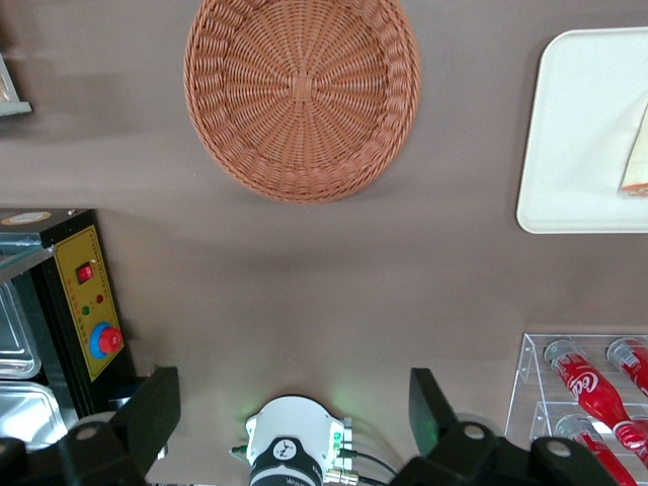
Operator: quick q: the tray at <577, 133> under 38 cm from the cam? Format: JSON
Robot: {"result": false}
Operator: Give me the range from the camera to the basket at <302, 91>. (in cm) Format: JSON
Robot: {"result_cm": 52.1}
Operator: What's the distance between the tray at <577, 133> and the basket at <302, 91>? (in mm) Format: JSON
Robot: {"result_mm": 375}
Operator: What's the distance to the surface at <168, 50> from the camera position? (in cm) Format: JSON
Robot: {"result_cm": 52.3}
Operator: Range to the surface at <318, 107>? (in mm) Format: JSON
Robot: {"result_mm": 528}
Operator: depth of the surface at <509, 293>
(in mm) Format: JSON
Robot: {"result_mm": 626}
